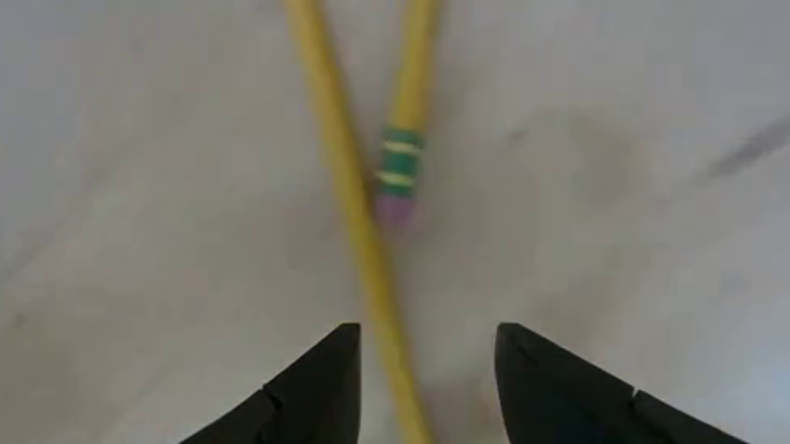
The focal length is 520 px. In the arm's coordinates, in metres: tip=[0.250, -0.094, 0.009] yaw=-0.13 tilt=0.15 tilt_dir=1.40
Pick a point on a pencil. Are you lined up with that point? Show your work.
Pencil: at (361, 236)
Where the gripper would land: (408, 318)
Gap right in the picture: about -0.011 m
Gap up in the picture: about 0.021 m
Picture right, in the arm's axes = (cos(yaw), sin(yaw)) = (cos(-0.13), sin(-0.13)) = (0.992, -0.130)
Picture up, in the arm's axes = (-sin(yaw), cos(yaw)) = (0.130, 0.992)
Move = gap right * picture right + gap up * picture up = -0.011 * (0.992, -0.130) + 0.021 * (0.130, 0.992) = (-0.008, 0.022) m
Target = tip + move = (0.250, -0.094) + (-0.008, 0.022) = (0.242, -0.072) m
Length of the move = sqrt((-0.008)^2 + 0.022^2) = 0.023 m
Lined up (within 0.02 m)? 0.023 >= 0.02, so no
